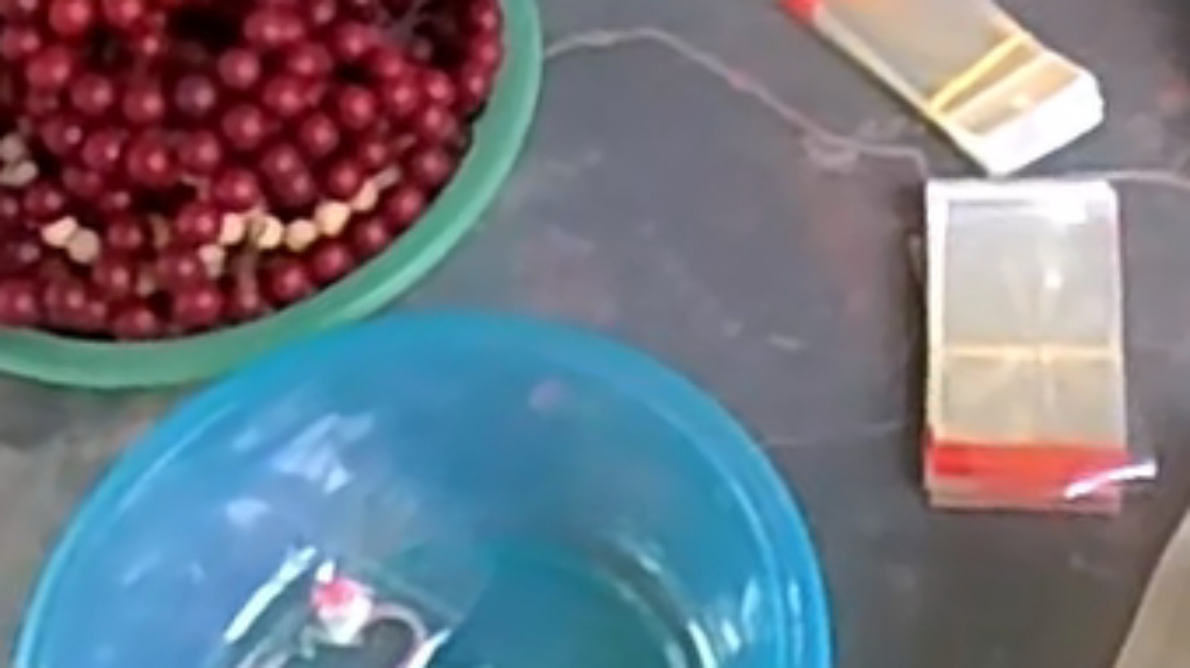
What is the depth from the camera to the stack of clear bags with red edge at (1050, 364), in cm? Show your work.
Opposite edges: (1035, 178), (1037, 512)
Real span across the line of sight ≈ 11.2 cm
Span in pixels = √((1037 − 1035)² + (512 − 178)²) = 334 px
Focal length ≈ 2200 px
Distance = focal length × real span / span in pixels = 2200 × 11.2 / 334 = 73.8 cm
